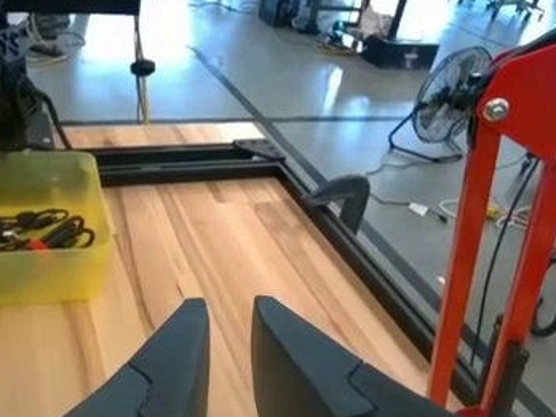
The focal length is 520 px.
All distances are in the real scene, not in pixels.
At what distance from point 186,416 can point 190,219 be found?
1.866 feet

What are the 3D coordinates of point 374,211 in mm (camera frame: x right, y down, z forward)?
(426, 18, 2486)

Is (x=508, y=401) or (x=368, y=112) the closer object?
(x=508, y=401)

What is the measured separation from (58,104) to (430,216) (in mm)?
2077

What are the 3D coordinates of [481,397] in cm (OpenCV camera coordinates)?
(11.4, 10.8, 31.4)

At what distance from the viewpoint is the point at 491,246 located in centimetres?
240.2

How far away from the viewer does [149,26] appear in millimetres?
4506

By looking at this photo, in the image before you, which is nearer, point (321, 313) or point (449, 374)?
point (449, 374)

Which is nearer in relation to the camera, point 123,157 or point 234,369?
point 234,369

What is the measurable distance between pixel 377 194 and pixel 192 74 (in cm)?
168.3

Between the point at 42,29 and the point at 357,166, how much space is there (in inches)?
95.42

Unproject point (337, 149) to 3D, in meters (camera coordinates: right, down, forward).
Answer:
(0.313, -0.322, 2.975)

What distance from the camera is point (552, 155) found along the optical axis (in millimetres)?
237

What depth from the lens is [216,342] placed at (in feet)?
1.525

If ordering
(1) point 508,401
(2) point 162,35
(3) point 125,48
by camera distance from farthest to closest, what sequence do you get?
(2) point 162,35, (3) point 125,48, (1) point 508,401

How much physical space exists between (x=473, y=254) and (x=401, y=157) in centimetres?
285.3

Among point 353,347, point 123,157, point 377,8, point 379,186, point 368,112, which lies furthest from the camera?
point 377,8

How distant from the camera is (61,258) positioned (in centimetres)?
42.8

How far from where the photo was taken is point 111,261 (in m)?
0.525

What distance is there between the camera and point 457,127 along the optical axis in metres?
3.153

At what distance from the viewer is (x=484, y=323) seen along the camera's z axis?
194.0cm

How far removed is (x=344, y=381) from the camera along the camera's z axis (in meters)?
0.071

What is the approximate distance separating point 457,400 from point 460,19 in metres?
5.296
